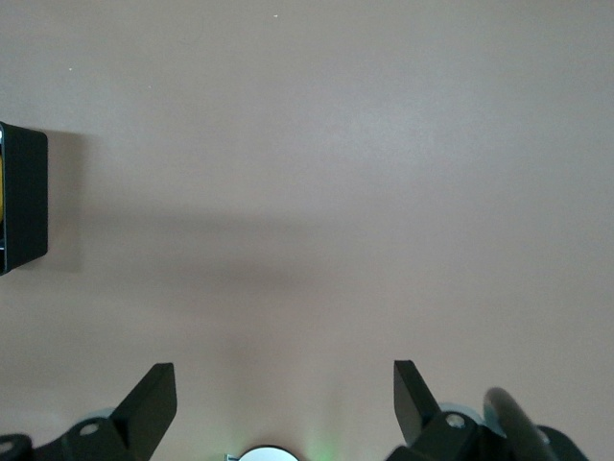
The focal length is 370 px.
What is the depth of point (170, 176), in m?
0.650
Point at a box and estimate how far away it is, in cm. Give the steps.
Position in the image: (20, 197)
Endpoints: (24, 128), (24, 263)
Size in the image = 263 - 128 = 135 px
Actual size ~ 22.4 cm
Distance = focal length * actual size / size in the image = 370 * 22.4 / 135 = 61.4 cm
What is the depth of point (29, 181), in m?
0.603
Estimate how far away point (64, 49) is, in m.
0.622
